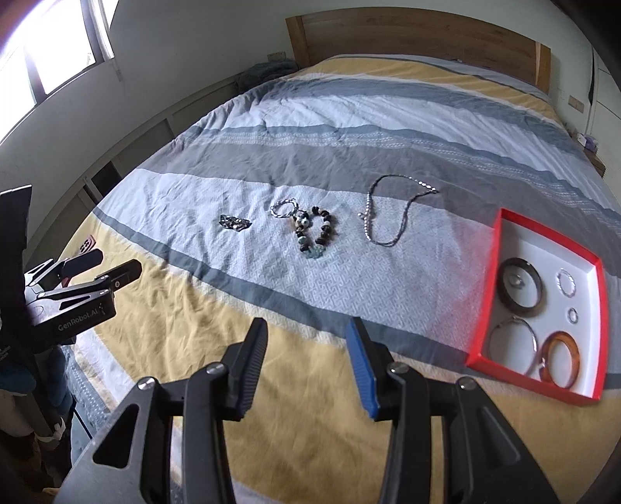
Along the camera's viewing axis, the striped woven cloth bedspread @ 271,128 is 22.7 inches out.
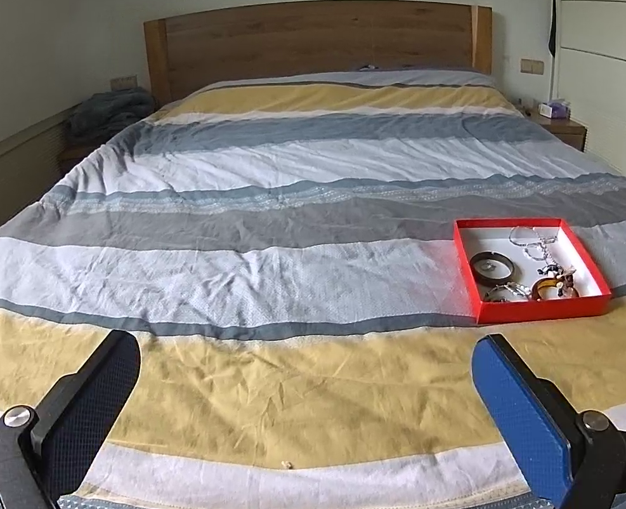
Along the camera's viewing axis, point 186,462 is 12.3 inches out.
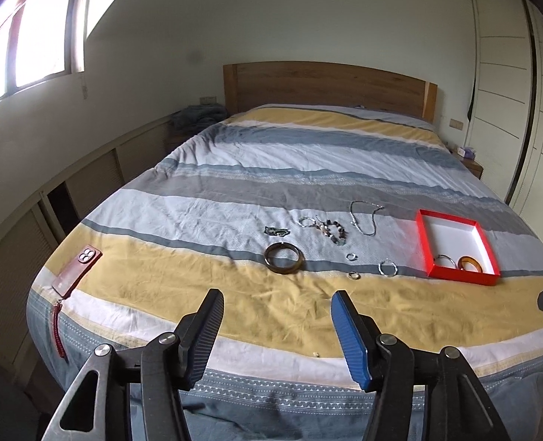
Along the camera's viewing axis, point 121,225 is 20.4 inches out.
